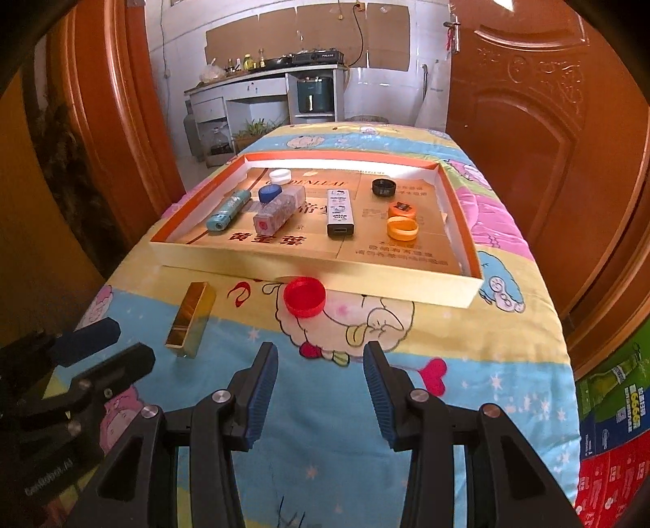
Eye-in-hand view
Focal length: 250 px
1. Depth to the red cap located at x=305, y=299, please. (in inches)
7.1 inches
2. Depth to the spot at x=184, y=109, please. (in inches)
71.8 inches
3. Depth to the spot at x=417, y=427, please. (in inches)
2.6 inches
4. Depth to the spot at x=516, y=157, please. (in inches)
18.7 inches
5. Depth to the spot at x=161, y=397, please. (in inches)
5.4 inches
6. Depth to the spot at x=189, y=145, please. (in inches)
83.9 inches
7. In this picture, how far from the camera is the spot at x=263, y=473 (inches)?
4.3 inches
